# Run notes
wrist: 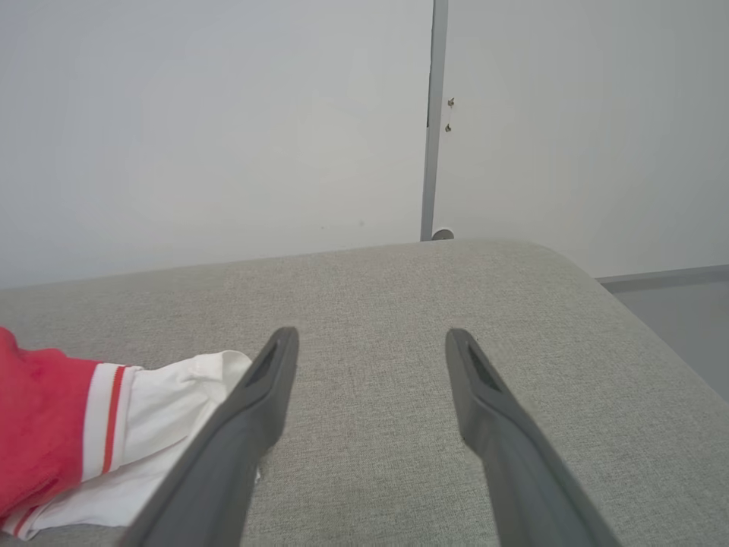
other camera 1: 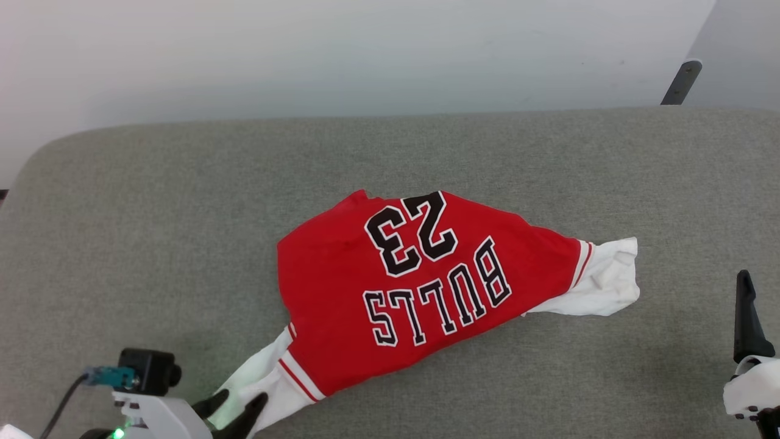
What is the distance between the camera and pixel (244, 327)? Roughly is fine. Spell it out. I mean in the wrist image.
Three hundred twenty-four millimetres
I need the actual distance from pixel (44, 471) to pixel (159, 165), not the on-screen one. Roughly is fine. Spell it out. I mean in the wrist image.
Four hundred thirty-five millimetres
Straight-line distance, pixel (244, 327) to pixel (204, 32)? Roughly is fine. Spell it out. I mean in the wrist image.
Three hundred sixty-nine millimetres
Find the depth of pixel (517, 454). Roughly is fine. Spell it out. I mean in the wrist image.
Seventy millimetres
